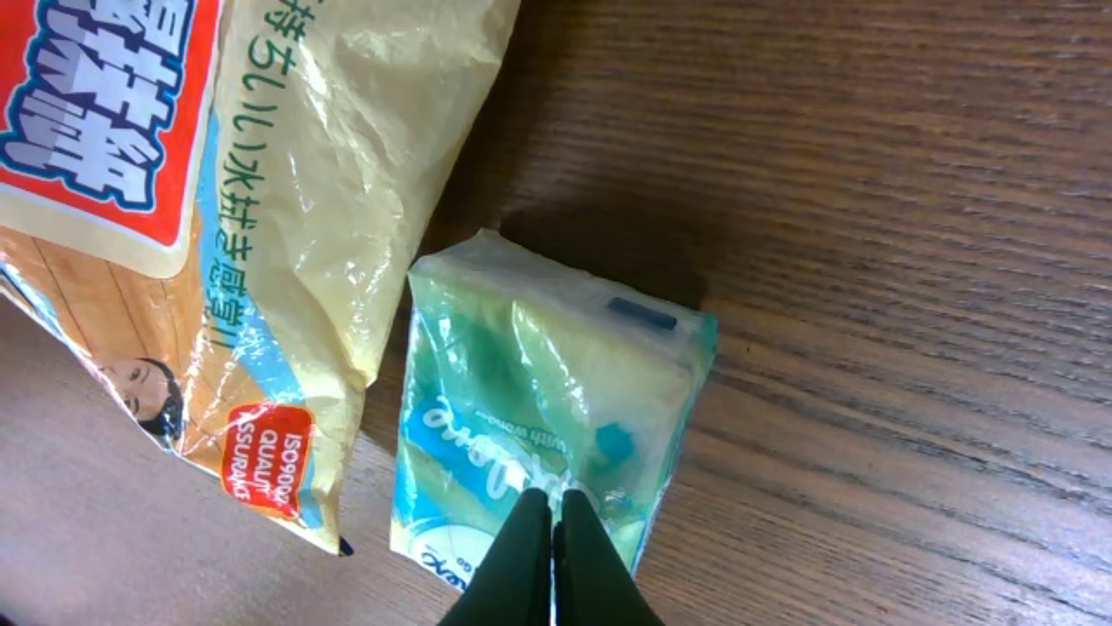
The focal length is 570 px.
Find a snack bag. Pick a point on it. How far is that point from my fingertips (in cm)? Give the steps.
Where the fingertips would meet: at (549, 518), depth ≈ 9.5 cm
Snack bag: at (558, 367), depth ≈ 9.2 cm
Forward = object depth − fingertip depth = 9.2 − 9.5 = -0.3 cm
Right of the fingertips ≈ 0.1 cm
Down from the fingertips ≈ -2.6 cm
Distance = √(forward² + right² + down²) = √((-0.3)² + 0.1² + (-2.6)²) = 2.6 cm
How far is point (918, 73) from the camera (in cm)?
8.2
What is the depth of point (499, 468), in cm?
10.5
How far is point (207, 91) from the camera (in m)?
0.102
